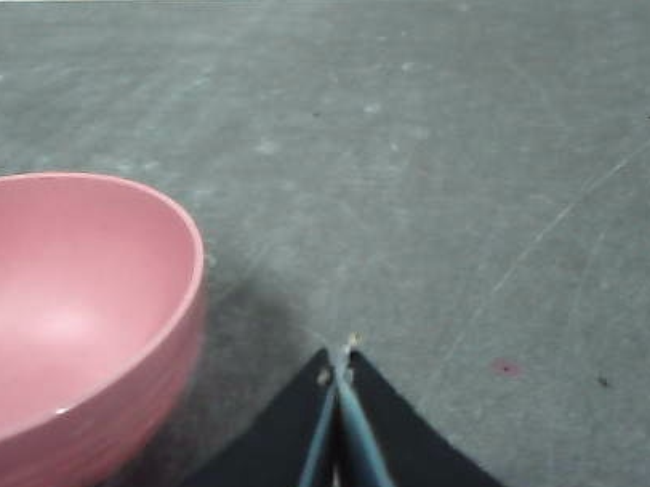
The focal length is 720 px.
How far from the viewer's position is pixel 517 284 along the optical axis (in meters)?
0.338

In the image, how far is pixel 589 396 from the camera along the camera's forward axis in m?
0.279

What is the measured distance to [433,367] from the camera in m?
0.299

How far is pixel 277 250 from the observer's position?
0.377m

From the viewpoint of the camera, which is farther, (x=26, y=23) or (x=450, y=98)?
(x=26, y=23)

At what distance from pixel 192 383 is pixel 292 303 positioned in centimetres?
6.2

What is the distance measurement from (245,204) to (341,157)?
0.247 feet

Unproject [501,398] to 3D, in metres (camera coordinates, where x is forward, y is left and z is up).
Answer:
(0.282, -0.069, -0.060)

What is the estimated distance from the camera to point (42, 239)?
0.311m

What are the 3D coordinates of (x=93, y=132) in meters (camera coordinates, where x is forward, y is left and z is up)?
(0.515, 0.164, 0.079)

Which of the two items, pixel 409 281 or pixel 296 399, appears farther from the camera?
pixel 409 281

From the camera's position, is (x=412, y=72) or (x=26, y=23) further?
(x=26, y=23)

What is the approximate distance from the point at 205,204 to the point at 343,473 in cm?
31.8

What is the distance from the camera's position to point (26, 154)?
1.617 feet

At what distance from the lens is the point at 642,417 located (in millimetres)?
269

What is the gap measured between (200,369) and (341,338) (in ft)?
0.203

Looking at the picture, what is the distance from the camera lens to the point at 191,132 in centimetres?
50.4

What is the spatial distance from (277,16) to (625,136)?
1.265 ft

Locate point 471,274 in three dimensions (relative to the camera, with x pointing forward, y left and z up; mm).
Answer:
(347, -71, -15)

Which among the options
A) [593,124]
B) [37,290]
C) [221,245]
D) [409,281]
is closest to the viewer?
[37,290]

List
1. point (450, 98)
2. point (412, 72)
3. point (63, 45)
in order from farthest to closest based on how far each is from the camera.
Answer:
point (63, 45), point (412, 72), point (450, 98)

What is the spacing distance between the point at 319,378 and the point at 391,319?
213mm

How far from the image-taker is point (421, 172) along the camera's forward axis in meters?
0.433
